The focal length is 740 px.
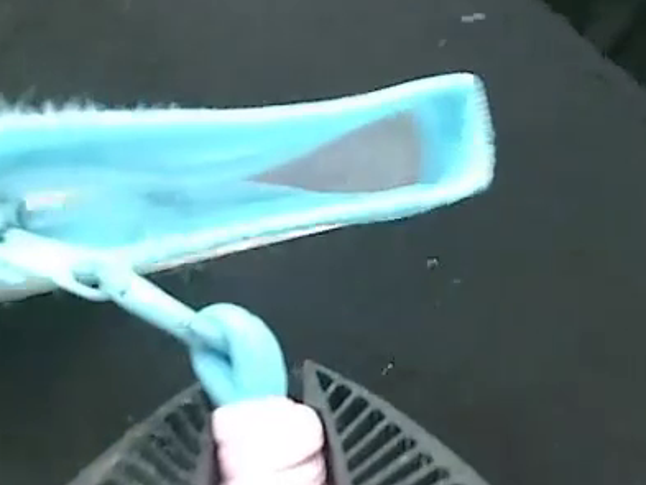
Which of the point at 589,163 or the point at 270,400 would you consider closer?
the point at 270,400

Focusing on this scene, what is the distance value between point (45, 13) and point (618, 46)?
51.5 centimetres

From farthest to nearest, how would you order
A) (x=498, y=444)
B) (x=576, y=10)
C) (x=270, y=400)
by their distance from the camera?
(x=576, y=10)
(x=498, y=444)
(x=270, y=400)

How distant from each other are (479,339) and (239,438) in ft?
0.786

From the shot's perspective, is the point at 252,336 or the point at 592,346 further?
the point at 592,346

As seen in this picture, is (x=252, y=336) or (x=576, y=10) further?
(x=576, y=10)

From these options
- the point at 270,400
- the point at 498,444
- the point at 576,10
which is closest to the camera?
the point at 270,400

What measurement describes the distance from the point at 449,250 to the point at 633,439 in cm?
11.7

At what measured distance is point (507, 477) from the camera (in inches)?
12.05

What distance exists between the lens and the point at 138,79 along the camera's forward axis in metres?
0.370

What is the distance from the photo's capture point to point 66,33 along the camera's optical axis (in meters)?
0.375

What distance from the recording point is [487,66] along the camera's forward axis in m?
0.423

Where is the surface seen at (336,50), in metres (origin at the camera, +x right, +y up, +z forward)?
(0.007, 0.103, 0.405)

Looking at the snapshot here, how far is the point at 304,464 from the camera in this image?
112 millimetres

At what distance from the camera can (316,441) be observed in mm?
114

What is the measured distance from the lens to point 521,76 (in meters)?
0.425

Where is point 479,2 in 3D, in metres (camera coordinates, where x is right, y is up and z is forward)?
(0.093, 0.142, 0.448)

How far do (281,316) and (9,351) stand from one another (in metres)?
0.109

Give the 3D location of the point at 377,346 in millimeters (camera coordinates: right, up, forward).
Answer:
(24, -45, 325)

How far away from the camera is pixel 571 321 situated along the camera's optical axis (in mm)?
351

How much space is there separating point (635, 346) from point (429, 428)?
0.114 meters

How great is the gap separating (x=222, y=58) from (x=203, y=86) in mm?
23

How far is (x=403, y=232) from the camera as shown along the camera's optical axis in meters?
0.357
